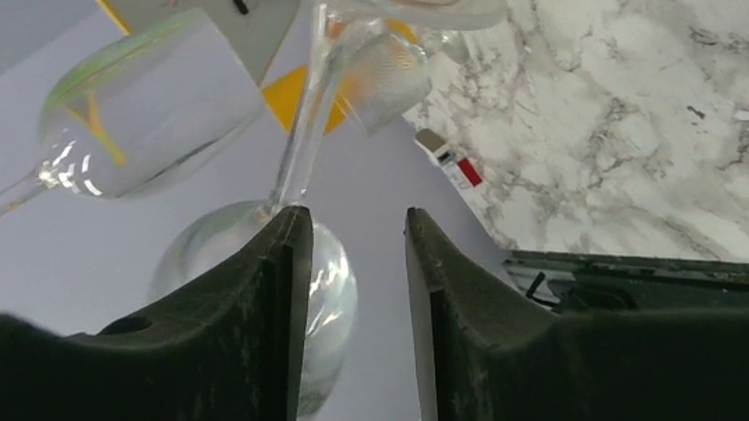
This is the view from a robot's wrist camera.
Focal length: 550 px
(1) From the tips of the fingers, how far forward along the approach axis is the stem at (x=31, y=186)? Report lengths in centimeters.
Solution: approximately 6.3 cm
